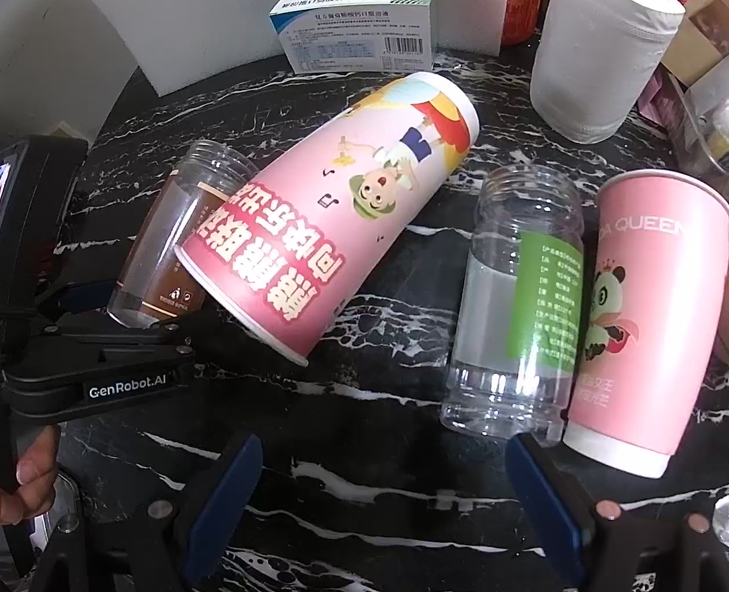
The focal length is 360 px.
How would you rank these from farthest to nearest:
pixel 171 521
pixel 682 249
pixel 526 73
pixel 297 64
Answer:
pixel 297 64 > pixel 526 73 > pixel 682 249 > pixel 171 521

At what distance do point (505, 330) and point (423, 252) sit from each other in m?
0.086

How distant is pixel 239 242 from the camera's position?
5.33 inches

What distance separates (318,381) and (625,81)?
26.9 centimetres

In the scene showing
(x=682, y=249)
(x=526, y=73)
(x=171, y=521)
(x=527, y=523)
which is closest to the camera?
(x=171, y=521)

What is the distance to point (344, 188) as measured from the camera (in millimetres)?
146

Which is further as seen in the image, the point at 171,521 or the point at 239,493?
the point at 239,493

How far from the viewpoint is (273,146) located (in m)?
0.252

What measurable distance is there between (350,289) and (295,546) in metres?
0.162

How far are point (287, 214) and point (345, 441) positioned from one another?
127mm

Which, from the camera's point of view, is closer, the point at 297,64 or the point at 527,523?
the point at 527,523

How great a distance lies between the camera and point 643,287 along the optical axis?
120 mm

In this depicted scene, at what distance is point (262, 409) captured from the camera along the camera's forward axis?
0.203 metres

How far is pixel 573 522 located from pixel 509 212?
130 millimetres

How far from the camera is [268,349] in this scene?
8.30 inches

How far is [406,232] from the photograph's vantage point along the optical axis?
0.703 ft

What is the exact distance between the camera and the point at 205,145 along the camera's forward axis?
195 mm

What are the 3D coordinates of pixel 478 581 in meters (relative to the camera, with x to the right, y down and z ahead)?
(0.067, 0.168, 0.152)

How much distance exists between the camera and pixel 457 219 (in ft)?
0.694

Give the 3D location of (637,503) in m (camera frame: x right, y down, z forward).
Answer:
(0.171, 0.125, 0.144)

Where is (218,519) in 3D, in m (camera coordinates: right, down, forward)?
(-0.039, 0.056, 0.073)

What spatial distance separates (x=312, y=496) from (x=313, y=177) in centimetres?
17.2

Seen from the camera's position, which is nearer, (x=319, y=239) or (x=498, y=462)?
(x=319, y=239)
